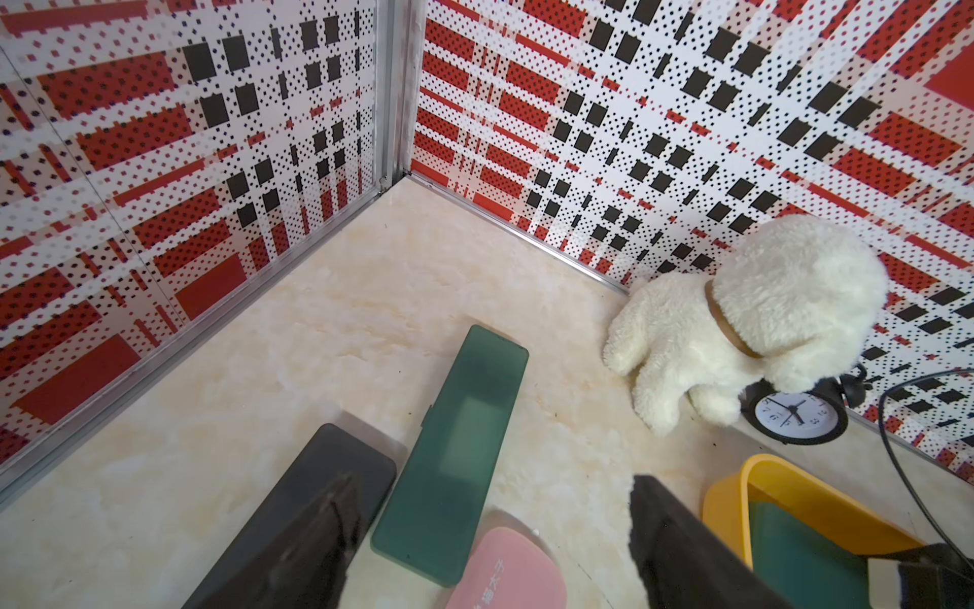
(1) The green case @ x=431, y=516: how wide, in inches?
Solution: around 2.6 in
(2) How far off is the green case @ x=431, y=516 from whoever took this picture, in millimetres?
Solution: around 253 mm
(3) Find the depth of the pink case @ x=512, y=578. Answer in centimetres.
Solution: around 25.1 cm
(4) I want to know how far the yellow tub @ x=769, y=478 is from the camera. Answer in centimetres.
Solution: around 32.2 cm
